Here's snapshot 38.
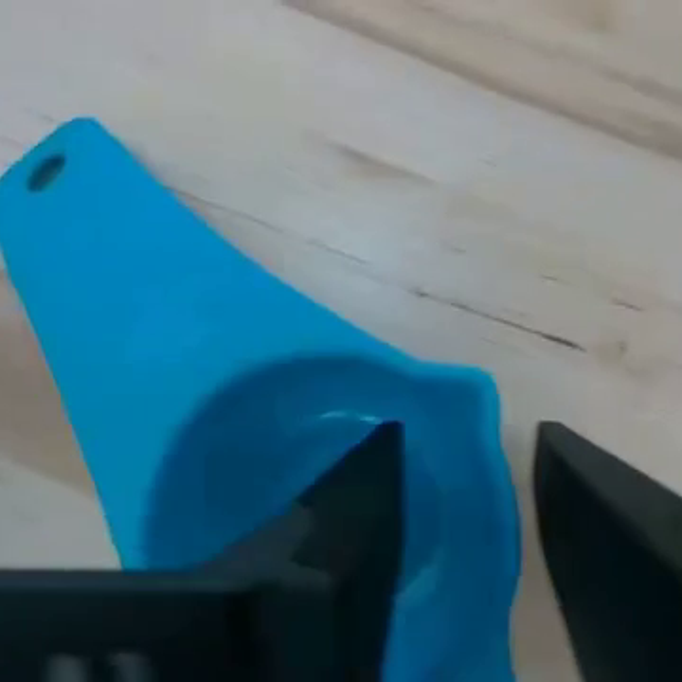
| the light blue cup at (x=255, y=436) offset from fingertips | left by 3.8 centimeters, up by 0.3 centimeters and back by 0.1 centimeters |
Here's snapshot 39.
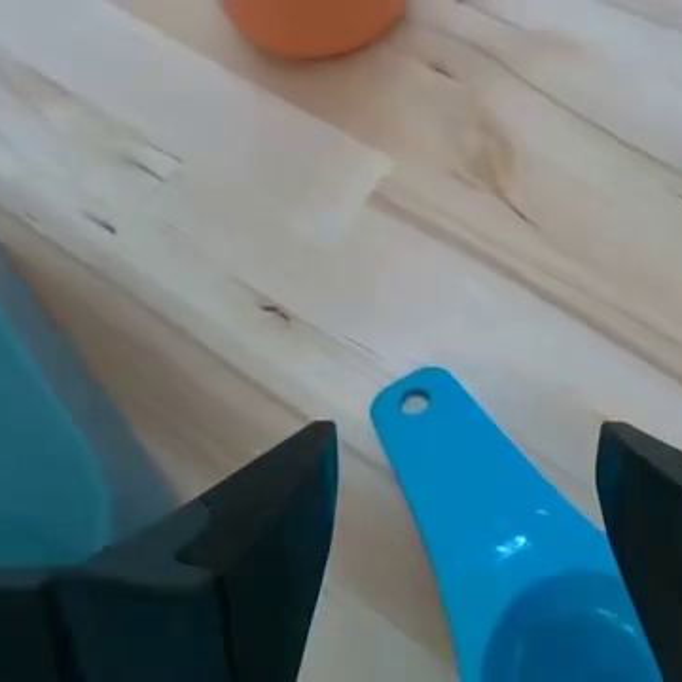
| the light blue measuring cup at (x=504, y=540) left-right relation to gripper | right |
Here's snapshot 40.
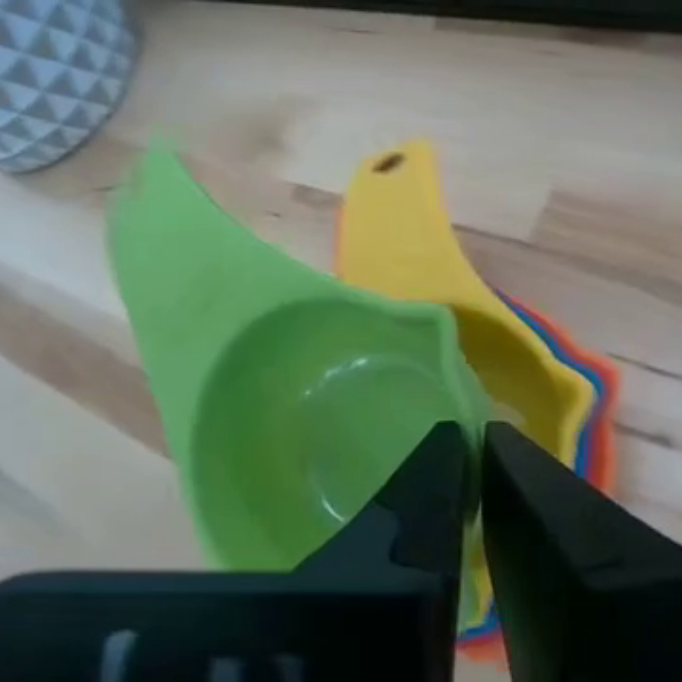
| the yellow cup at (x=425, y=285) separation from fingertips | 6.2 centimeters |
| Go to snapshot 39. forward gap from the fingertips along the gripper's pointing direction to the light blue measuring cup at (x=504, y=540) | 4.1 centimeters |
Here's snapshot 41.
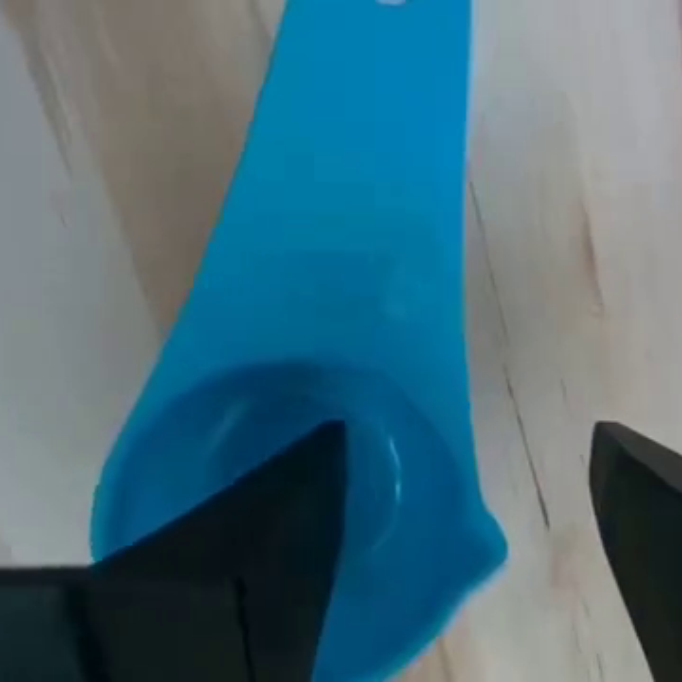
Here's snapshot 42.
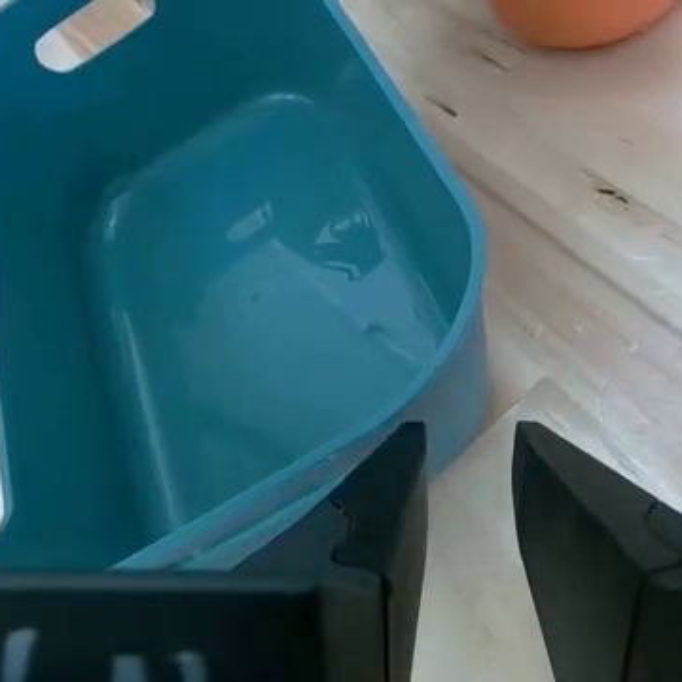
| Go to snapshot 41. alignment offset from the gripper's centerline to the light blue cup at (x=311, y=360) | left by 2.6 centimeters and up by 1.9 centimeters |
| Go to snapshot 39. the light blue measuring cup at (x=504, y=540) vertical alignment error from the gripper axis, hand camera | down by 5.2 centimeters |
